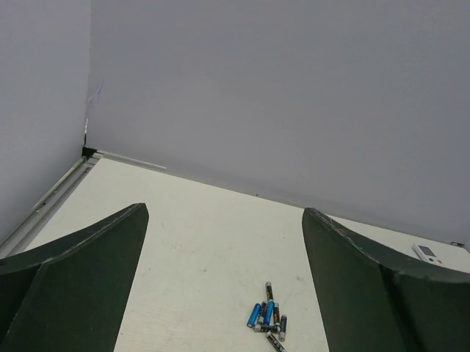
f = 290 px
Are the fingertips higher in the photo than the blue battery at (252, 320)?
Yes.
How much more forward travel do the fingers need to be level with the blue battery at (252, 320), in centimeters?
3.2 centimeters from the fingertips.
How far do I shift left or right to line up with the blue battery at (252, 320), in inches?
From here, 1.3 inches right.
